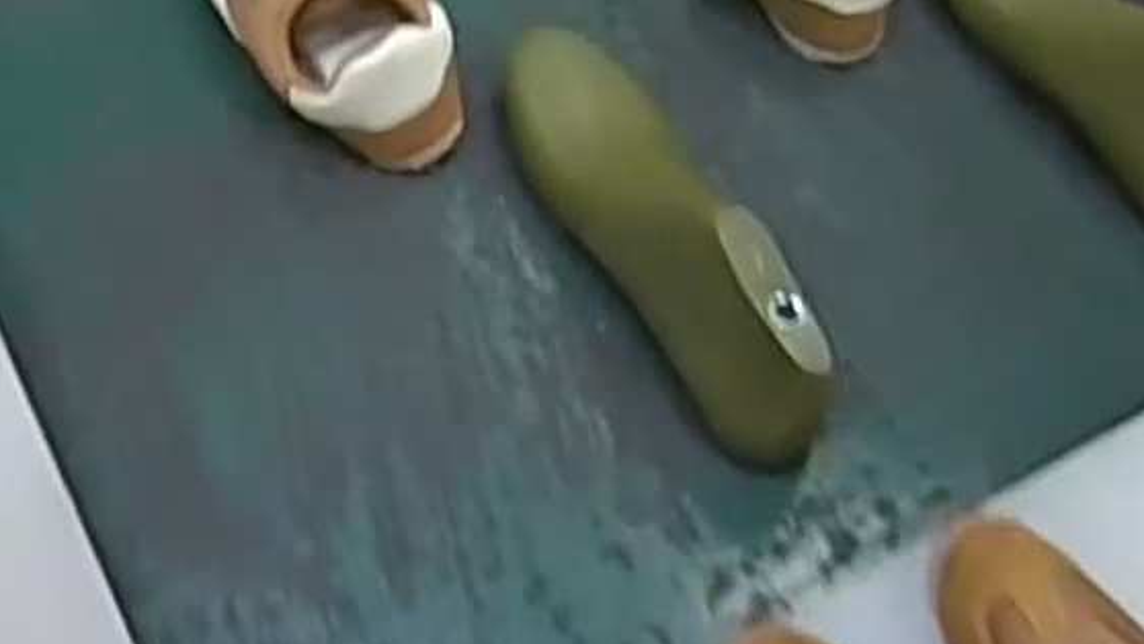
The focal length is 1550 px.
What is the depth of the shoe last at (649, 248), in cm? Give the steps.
Edge pixels: (521, 38), (815, 445)
Real span ≈ 23.6 cm
Apparent span = √((815 - 521)² + (445 - 38)²) = 502 px
Depth = focal length × real span / apparent span = 1550 × 23.6 / 502 = 72.9 cm
